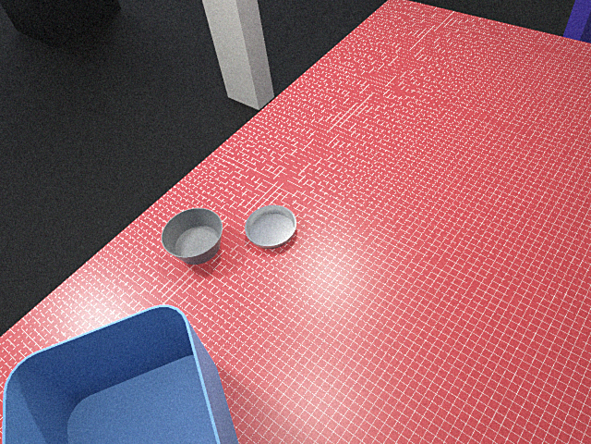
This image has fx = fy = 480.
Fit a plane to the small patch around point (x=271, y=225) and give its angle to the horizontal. Approximately 0 degrees
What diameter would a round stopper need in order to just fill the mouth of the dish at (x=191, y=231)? Approximately 9.4 centimetres
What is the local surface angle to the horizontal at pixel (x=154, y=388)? Approximately 0 degrees
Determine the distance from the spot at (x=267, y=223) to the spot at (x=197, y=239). Approximately 11.6 centimetres
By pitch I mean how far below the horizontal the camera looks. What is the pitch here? Approximately 51 degrees
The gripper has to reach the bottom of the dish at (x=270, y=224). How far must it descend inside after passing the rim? Approximately 1.2 centimetres
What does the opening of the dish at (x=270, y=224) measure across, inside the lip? Approximately 7.8 centimetres
